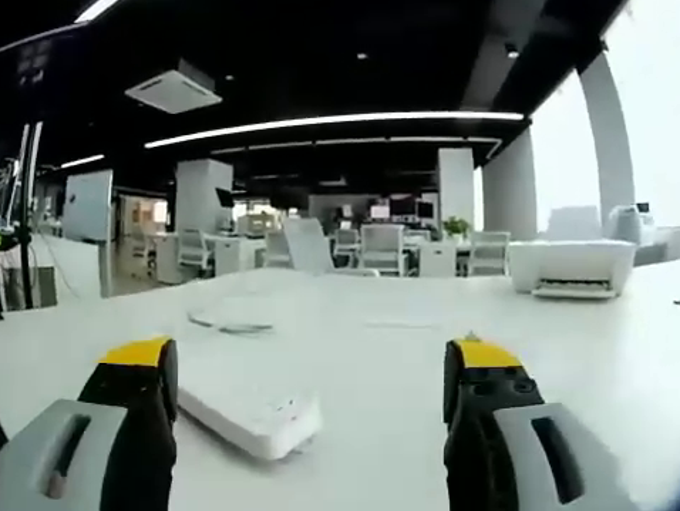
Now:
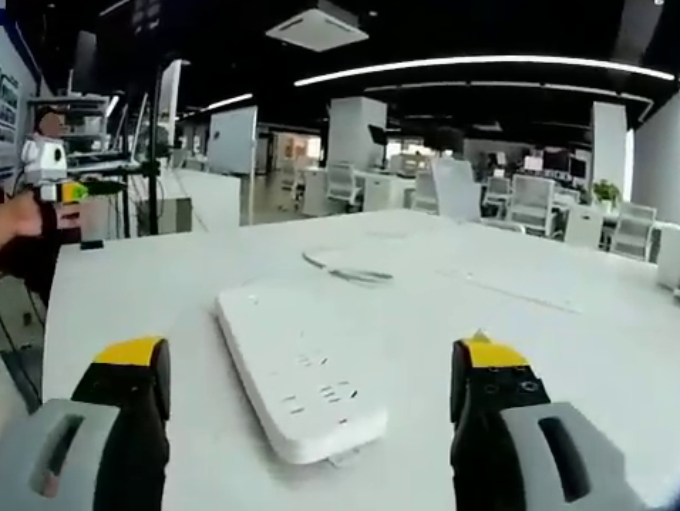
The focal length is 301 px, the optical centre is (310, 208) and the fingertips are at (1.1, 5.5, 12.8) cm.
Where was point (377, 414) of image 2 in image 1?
[314, 412]
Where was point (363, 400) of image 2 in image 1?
[300, 403]
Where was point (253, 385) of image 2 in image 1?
[201, 404]
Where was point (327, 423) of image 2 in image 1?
[282, 421]
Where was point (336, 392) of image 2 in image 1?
[277, 404]
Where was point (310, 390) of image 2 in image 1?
[258, 406]
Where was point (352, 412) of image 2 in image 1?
[297, 410]
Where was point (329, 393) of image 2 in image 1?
[272, 406]
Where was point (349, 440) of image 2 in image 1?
[301, 433]
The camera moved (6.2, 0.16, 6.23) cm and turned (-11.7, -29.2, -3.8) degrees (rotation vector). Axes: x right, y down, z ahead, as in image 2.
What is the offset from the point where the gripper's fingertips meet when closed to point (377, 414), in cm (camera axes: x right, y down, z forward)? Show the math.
In image 1: (314, 412)
Lens distortion: too large to triangulate
Estimated depth ≈ 14.6 cm
Right of the camera ≈ 4.0 cm
Down from the camera ≈ 12.4 cm
From the fingertips = (right, down, depth) − fingertips = (4.0, 12.4, 14.6) − (1.1, 5.5, 12.8) = (2.9, 6.9, 1.8) cm
Between the fingers? no
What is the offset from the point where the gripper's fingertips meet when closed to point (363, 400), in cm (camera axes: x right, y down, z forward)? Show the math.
In image 1: (300, 403)
Lens distortion: too large to triangulate
Estimated depth ≈ 15.6 cm
Right of the camera ≈ 3.3 cm
Down from the camera ≈ 11.9 cm
From the fingertips = (right, down, depth) − fingertips = (3.3, 11.9, 15.6) − (1.1, 5.5, 12.8) = (2.2, 6.4, 2.8) cm
Between the fingers? no
